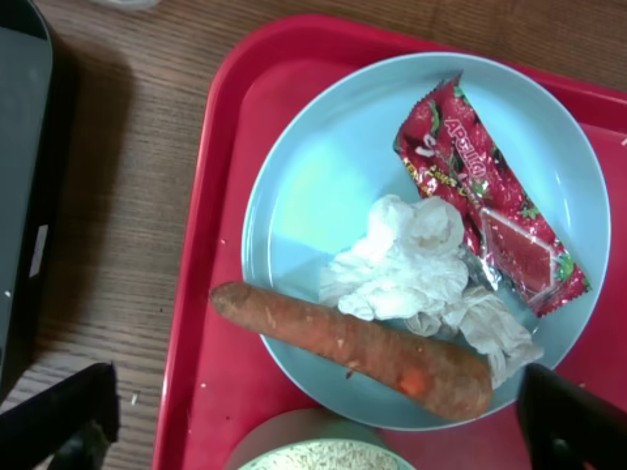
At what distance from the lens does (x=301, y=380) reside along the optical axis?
20.5cm

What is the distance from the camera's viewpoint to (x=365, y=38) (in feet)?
0.619

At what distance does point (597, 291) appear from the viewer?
214 millimetres

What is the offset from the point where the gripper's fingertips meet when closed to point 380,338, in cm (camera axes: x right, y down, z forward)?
(2.9, 1.2, 9.4)

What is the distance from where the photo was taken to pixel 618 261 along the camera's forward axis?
236 millimetres

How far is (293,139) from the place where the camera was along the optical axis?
19.2 centimetres

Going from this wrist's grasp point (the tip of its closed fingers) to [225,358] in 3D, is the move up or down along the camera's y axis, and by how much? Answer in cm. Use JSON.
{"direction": "down", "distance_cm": 3.0}

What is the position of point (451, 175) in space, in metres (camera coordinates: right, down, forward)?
(0.063, -0.027, 0.194)

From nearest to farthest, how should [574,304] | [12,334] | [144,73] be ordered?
[12,334] < [144,73] < [574,304]

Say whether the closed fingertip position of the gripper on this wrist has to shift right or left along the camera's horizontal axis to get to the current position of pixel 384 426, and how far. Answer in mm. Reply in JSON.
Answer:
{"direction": "right", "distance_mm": 35}

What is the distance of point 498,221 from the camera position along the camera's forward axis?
21.3cm

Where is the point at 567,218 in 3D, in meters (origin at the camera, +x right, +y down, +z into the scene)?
(0.133, -0.009, 0.219)

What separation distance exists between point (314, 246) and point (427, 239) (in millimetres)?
61

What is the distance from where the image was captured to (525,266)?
0.713 feet

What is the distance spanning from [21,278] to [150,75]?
10.5 cm

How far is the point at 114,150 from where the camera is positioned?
201mm

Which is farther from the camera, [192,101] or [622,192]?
[622,192]

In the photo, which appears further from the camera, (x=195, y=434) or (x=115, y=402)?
(x=195, y=434)

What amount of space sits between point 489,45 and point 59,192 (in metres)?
0.222

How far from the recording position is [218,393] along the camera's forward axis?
0.729 ft

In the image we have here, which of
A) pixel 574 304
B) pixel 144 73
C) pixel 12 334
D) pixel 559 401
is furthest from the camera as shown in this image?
pixel 574 304

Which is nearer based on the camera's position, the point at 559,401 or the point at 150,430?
the point at 559,401

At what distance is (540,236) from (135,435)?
9.23 inches

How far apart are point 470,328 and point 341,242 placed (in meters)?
0.074

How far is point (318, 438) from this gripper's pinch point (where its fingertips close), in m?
0.103

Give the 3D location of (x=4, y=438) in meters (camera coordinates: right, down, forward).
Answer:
(-0.046, 0.031, 0.064)

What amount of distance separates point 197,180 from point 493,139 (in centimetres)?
14.9
